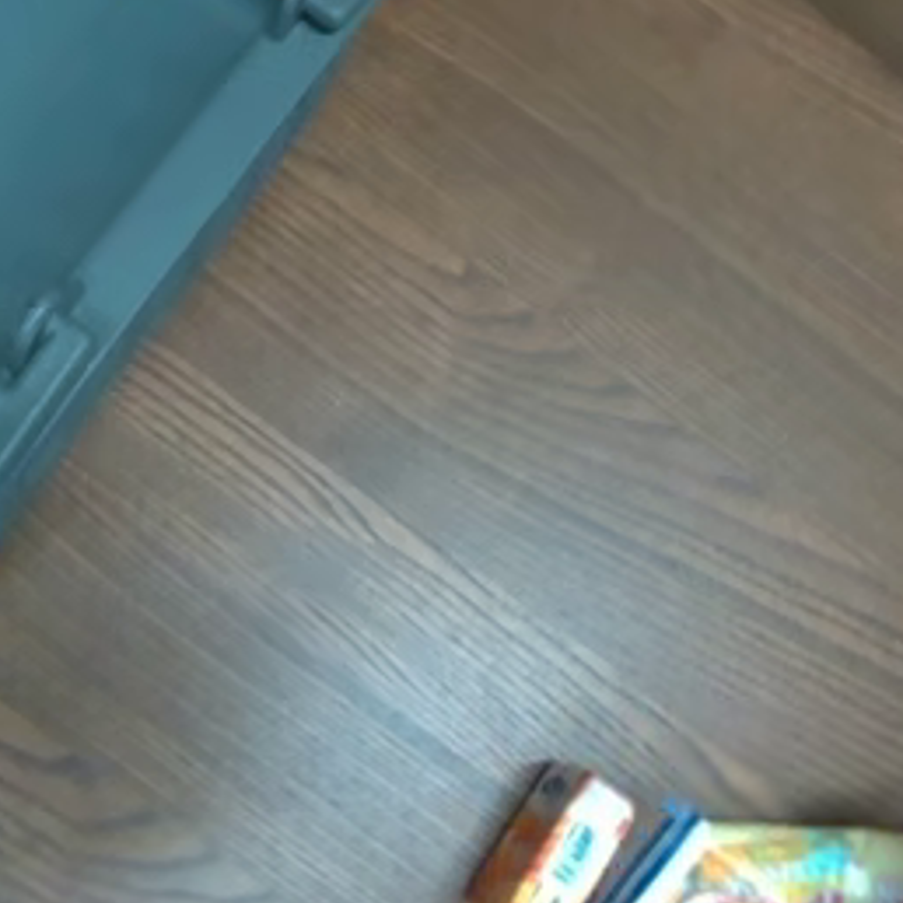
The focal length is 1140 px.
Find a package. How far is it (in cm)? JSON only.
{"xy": [558, 848], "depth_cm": 47.7}
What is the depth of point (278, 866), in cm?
48.4
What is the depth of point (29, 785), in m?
0.467
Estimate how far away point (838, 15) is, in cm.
63.7
